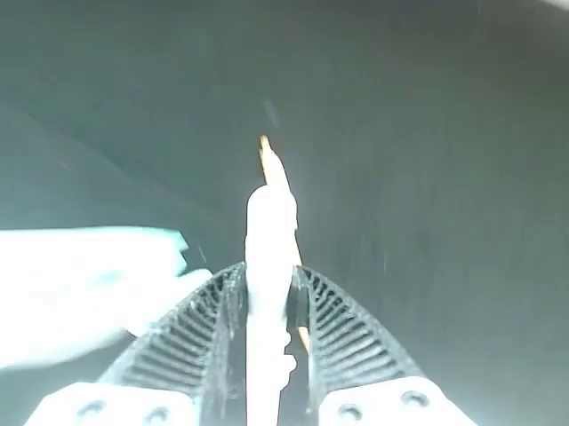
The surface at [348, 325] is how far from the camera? Roughly 10.3 cm.
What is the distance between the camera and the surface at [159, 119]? Roughly 31.8 cm.
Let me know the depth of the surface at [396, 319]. Roughly 28.3 cm.
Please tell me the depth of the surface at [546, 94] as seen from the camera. Roughly 30.6 cm.
